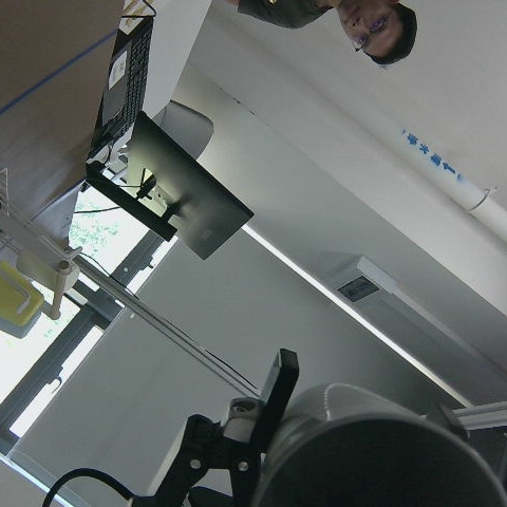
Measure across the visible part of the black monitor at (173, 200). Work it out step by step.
Actual size: about 31.3 cm
Edge pixels: (128, 158), (221, 244)
Size in pixels = sqrt((221 - 128)^2 + (244 - 158)^2) = 127 px
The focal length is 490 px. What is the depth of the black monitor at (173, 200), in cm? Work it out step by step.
Depth = focal length * actual size / size in pixels = 490 * 31.3 / 127 = 120.8 cm
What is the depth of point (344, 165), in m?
2.406
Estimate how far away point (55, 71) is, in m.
0.653
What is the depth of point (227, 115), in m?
2.439
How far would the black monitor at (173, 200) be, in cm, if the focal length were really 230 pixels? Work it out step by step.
Depth = focal length * actual size / size in pixels = 230 * 31.3 / 127 = 56.7 cm
